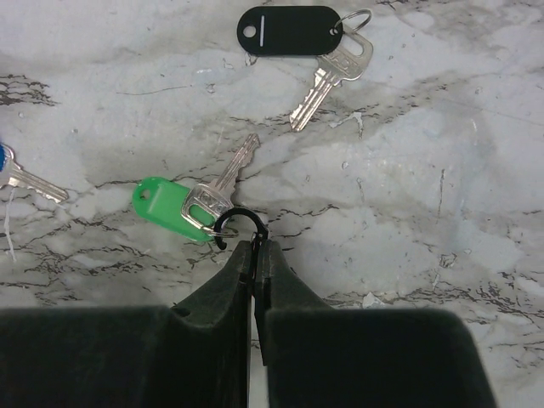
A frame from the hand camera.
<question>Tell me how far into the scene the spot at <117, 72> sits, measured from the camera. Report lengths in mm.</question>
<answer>It's roughly 164 millimetres from the lens.</answer>
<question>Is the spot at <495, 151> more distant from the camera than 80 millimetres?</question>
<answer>Yes.</answer>
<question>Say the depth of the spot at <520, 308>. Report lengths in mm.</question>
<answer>The spot at <520, 308> sits about 164 millimetres away.</answer>
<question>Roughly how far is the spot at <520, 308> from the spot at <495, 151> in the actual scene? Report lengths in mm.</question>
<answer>79 millimetres or so.</answer>
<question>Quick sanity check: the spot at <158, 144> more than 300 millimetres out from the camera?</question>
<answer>No.</answer>
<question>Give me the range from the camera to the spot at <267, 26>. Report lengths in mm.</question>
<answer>Around 155 millimetres.</answer>
